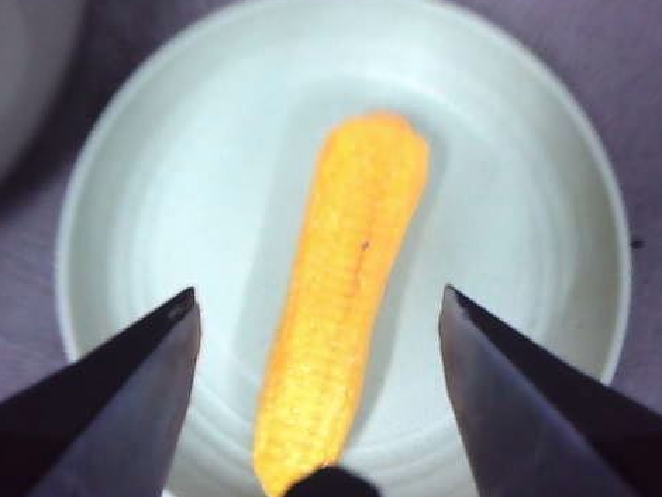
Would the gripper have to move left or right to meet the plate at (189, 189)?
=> left
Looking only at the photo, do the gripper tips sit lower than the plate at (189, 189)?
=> yes
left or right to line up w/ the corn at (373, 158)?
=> right
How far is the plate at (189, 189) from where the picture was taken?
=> approx. 254mm
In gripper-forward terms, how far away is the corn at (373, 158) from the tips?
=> approx. 87mm
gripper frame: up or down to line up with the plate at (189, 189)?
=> down
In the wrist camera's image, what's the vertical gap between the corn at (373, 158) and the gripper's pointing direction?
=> 2mm up
